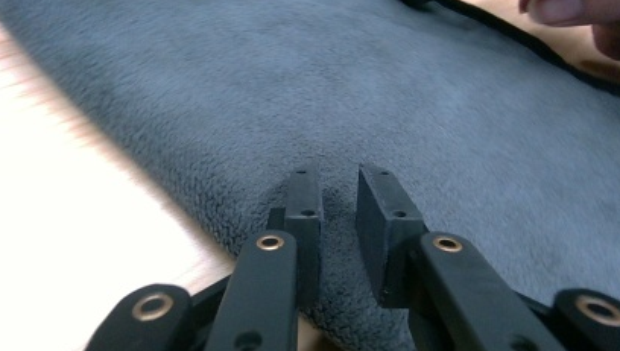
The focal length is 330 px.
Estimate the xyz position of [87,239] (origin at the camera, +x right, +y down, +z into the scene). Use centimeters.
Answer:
(-7.6, 2.2, 11.2)

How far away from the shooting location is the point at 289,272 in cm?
6.1

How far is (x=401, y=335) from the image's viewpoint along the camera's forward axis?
0.09 meters

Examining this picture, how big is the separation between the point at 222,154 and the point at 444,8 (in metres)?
0.20

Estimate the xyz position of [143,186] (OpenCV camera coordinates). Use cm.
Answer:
(-5.5, 0.4, 10.9)

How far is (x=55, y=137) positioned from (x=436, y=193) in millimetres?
153

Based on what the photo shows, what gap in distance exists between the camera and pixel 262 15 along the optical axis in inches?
7.13

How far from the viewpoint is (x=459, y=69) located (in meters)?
0.20

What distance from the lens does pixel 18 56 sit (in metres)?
0.13

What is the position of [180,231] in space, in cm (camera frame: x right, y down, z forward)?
(-4.0, 1.7, 10.0)

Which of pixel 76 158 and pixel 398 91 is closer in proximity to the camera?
pixel 76 158

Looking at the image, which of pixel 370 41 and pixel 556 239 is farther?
pixel 370 41

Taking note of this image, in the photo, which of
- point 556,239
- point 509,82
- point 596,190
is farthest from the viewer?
point 509,82

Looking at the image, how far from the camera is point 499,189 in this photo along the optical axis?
0.15 m

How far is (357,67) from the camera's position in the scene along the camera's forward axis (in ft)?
0.58

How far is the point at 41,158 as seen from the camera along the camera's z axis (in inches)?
4.82

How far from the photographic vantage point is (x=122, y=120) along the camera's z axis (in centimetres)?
11.6

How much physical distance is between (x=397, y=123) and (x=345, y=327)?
0.335ft

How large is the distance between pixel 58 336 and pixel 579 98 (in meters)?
0.28

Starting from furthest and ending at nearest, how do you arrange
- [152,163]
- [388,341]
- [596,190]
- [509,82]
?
[509,82] → [596,190] → [152,163] → [388,341]

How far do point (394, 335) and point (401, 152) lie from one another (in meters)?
0.08

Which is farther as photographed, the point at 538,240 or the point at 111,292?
the point at 538,240

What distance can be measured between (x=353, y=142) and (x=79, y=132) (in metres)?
0.10
